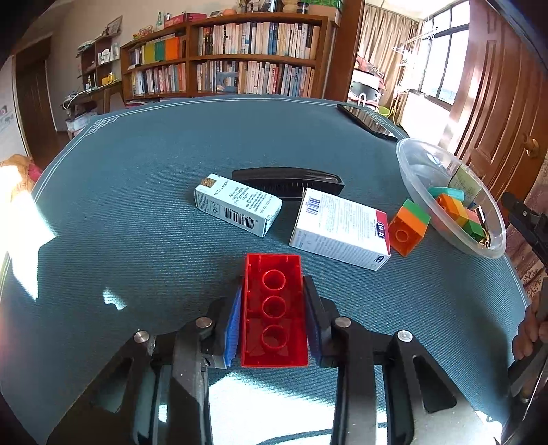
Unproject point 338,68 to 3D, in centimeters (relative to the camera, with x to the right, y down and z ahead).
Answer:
(38.9, -91.5, 89.9)

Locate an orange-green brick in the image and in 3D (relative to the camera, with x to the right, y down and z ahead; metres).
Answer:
[409, 226], at (0.116, -0.002, 0.149)

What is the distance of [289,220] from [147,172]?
16.7cm

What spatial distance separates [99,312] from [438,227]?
32.4cm

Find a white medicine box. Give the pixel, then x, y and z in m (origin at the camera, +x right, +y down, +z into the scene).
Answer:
[338,228], at (0.049, 0.000, 0.145)

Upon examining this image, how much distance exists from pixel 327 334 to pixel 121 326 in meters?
0.125

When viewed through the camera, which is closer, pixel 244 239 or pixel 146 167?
pixel 244 239

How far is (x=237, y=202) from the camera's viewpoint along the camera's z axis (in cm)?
15.2

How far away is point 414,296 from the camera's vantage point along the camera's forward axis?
140mm

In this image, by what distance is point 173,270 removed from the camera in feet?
0.441

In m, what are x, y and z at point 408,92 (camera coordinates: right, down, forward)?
(2.783, -2.763, 2.898)

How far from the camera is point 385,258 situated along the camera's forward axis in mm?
138

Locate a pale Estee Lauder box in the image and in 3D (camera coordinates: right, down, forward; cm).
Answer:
[236, 204], at (-2.5, -1.8, 15.1)

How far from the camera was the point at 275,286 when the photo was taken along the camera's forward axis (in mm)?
116

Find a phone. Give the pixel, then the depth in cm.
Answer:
(366,122), 37.0 cm

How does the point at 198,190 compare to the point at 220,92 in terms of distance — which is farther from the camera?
the point at 220,92

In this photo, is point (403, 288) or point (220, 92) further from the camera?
point (220, 92)

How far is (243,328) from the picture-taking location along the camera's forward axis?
0.097m

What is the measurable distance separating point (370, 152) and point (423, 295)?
0.228 m

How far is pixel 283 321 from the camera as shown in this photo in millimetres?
102

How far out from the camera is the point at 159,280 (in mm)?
128

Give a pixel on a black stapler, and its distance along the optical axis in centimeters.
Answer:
(287, 178), 17.3 centimeters

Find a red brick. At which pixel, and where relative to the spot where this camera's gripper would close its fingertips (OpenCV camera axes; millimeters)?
(273, 312), offset (2, 9, -25)
